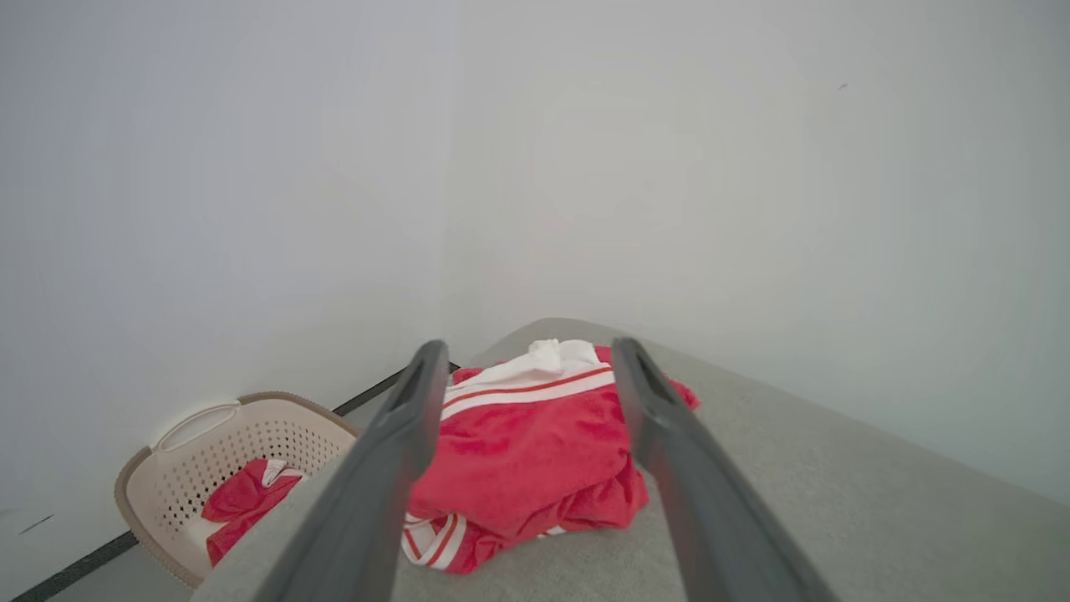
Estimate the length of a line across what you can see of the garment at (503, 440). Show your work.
True size ~ 11.1 cm
Edge pixels: (483, 370), (531, 538)
Apparent size = sqrt((531 - 483)**2 + (538 - 370)**2) = 175 px
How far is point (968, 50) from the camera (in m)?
0.39
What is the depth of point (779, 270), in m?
0.55
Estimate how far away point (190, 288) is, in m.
0.52
